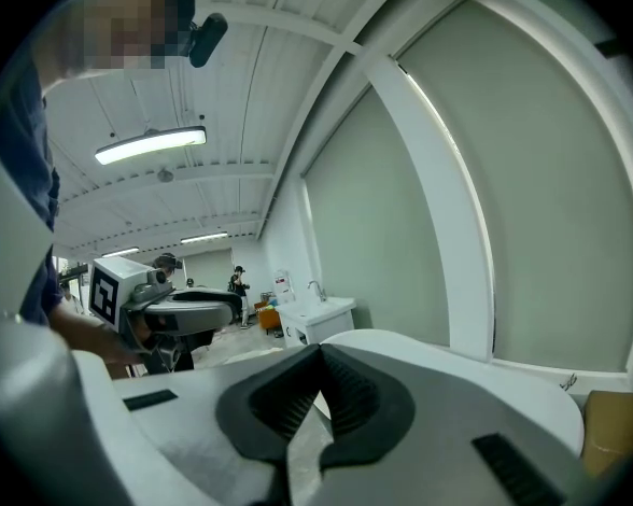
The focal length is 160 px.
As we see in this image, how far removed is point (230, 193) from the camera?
269.5 cm

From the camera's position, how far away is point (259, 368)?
0.240 feet

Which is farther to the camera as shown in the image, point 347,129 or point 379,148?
point 347,129

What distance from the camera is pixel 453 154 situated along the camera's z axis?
55.7 centimetres

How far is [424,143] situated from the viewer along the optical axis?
26.04 inches

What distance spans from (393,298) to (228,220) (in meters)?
3.754

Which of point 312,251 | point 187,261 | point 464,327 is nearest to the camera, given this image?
point 464,327

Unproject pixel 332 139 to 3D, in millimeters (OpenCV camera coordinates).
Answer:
(152, -1195, 1516)

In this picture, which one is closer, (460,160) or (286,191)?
(460,160)

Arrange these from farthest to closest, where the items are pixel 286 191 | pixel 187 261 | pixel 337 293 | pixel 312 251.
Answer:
pixel 187 261 → pixel 286 191 → pixel 312 251 → pixel 337 293

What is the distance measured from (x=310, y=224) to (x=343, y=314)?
4.106 ft

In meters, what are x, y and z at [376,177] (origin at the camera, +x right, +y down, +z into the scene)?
(0.447, -0.581, 1.129)

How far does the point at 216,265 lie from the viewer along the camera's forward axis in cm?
415.1

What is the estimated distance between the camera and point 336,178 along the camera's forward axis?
1.555 metres

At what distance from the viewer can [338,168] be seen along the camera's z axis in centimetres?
150.8

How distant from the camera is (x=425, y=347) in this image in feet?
2.393

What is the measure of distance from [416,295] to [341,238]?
0.888m

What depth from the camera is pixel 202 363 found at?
6.750 feet

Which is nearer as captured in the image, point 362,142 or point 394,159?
point 394,159

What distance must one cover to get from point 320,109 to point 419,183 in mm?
1226

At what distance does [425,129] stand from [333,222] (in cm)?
119.4

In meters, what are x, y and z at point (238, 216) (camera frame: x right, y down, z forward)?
(-1.846, -0.859, 3.633)

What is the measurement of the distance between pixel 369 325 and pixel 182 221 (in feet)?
13.653
